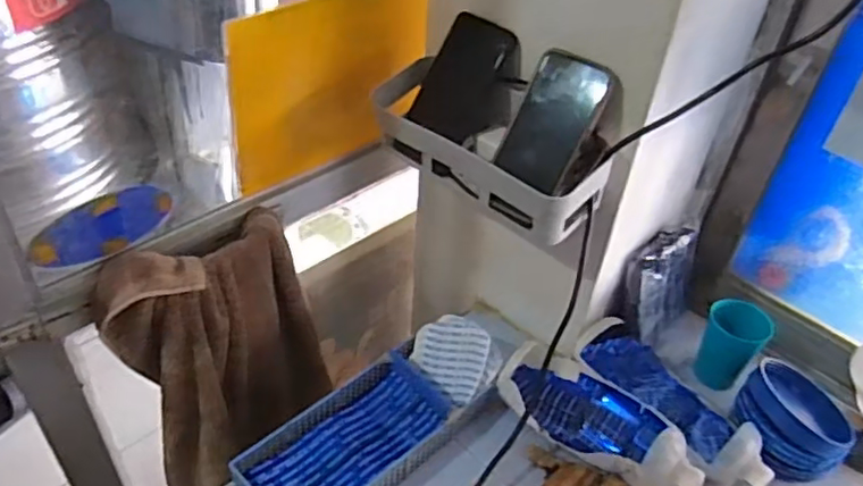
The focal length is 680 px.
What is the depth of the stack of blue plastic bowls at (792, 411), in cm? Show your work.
Edge pixels: (752, 369), (830, 471)
Actual size ≈ 14.8 cm
Apparent size = √((830 − 752)² + (471 − 369)²) = 128 px
Depth = focal length × actual size / apparent size = 680 × 14.8 / 128 = 78.6 cm
